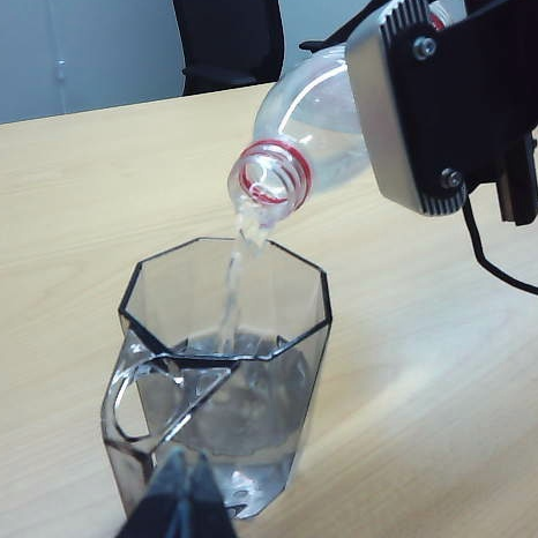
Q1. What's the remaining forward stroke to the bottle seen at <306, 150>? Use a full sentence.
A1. For the fingertips to be even with the bottle seen at <306, 150>, the arm must advance 5.7in.

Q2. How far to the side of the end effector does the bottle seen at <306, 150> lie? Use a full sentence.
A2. The side-to-side move that centers the gripper on the bottle seen at <306, 150> is 1.4in to the right.

